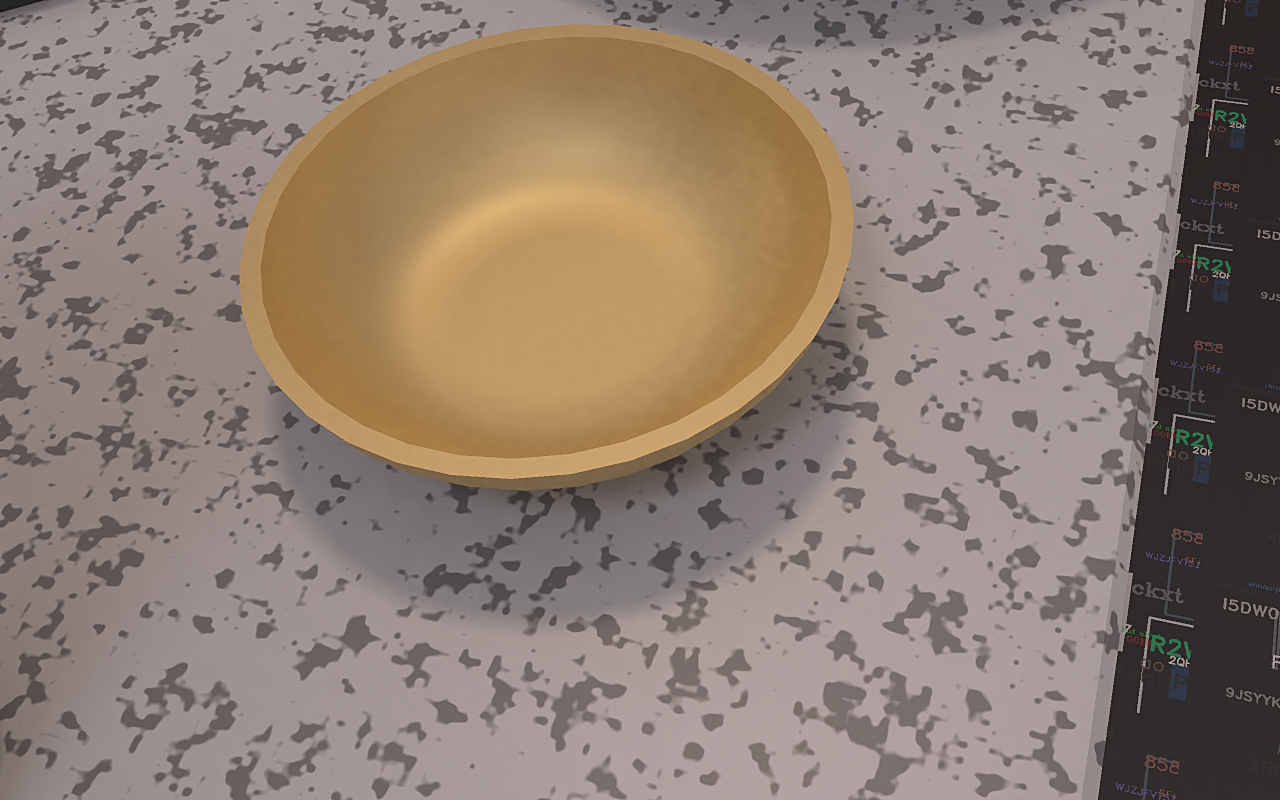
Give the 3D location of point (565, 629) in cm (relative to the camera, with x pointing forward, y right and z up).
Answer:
(19.7, -1.0, -3.0)

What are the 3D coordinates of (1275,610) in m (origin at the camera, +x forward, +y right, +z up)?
(1.016, 0.426, -0.141)

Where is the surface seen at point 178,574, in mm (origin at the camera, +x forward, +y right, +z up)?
(208, -63, -24)

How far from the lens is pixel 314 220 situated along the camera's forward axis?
224 millimetres

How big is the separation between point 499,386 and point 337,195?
0.040 metres

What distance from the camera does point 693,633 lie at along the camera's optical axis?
195 mm

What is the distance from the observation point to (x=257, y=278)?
0.209 meters

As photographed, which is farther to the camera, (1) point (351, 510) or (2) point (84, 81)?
(2) point (84, 81)

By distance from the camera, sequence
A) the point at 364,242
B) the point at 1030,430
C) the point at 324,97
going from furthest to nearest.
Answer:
the point at 324,97, the point at 364,242, the point at 1030,430

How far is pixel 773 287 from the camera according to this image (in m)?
0.217

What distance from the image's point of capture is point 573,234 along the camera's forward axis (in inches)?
9.22

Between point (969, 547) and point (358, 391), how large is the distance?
86mm

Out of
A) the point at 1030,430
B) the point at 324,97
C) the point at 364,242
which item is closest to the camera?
the point at 1030,430

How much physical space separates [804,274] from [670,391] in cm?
2.5

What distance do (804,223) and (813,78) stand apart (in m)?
0.051

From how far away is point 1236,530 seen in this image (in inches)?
41.57

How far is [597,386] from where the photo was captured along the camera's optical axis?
21.6cm

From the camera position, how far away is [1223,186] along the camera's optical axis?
4.106ft

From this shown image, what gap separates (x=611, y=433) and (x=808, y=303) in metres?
0.033

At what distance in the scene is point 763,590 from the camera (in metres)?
0.198

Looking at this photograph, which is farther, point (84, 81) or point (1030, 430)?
point (84, 81)

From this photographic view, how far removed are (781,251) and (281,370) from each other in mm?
73
